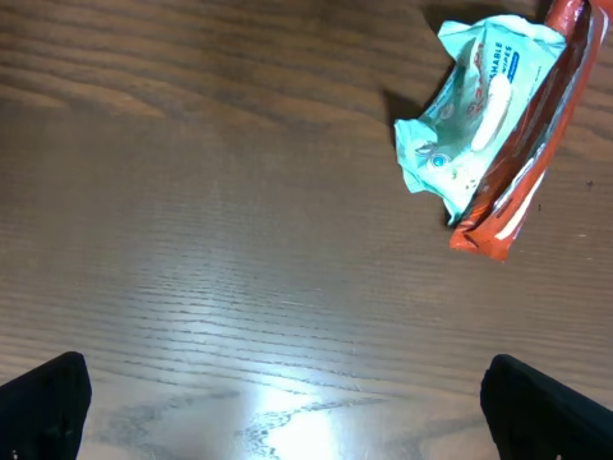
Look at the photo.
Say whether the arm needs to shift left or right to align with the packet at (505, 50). Hmm, right.
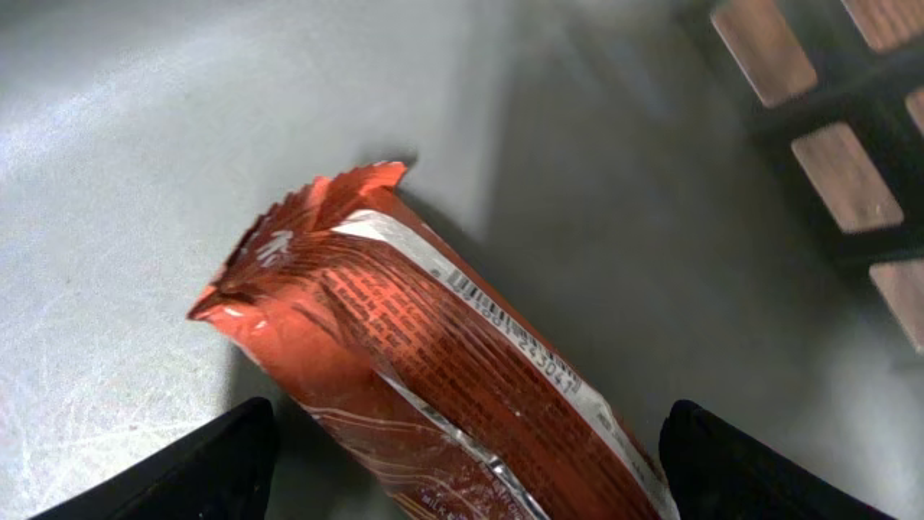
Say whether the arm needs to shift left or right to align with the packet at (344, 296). Hmm, left.
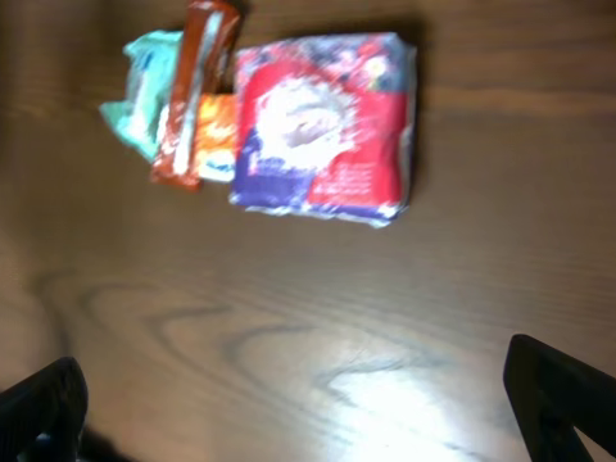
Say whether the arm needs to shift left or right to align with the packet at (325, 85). Hmm, right.
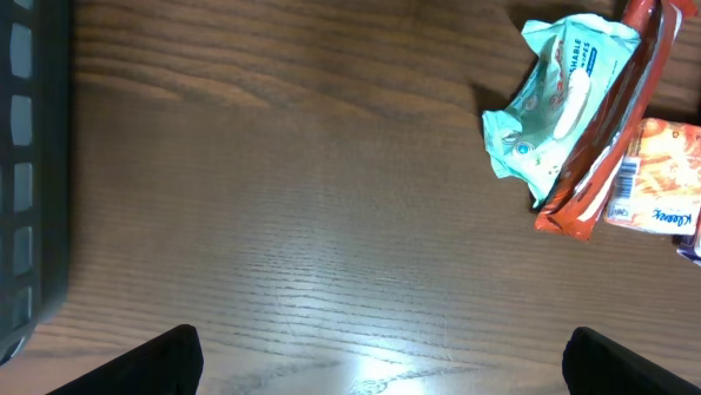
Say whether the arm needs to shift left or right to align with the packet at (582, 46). Hmm, right.
